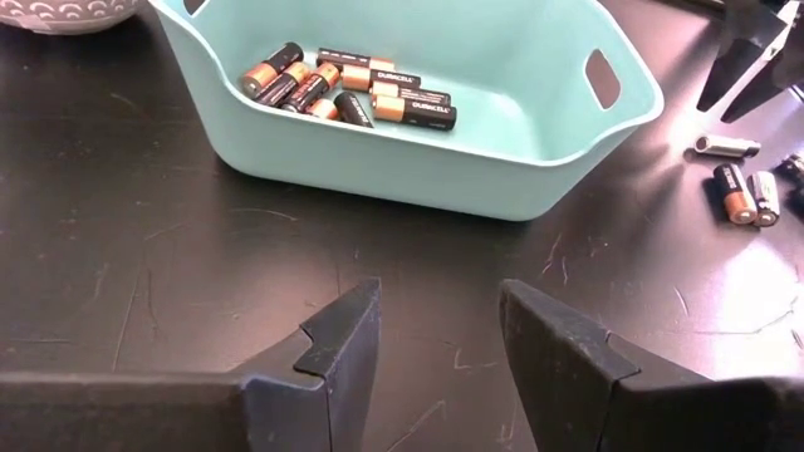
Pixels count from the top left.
1. How far is the dark battery at <347, 102> from the end of the gripper fingers? Reply in plain English.
The dark battery at <347, 102> is located 0.186 m from the end effector's fingertips.
2. Is it the silver battery at <760, 181> or the teal tray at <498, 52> that's closer to the gripper fingers? Reply in plain English.
Of the silver battery at <760, 181> and the teal tray, the one the claw is nearest to is the teal tray.
3. The copper-topped battery at <361, 77>: lateral and vertical shift needed to align the TCP? Reply in plain English.
To center the copper-topped battery at <361, 77> on the tool axis, the gripper moves 0.041 m to the left and 0.060 m up.
4. How far away along the pointing direction is the copper-topped battery at <361, 77> from the gripper fingertips? Reply in plain English.
Moving straight along its axis, the tool tip reaches the level of the copper-topped battery at <361, 77> after 0.193 m.
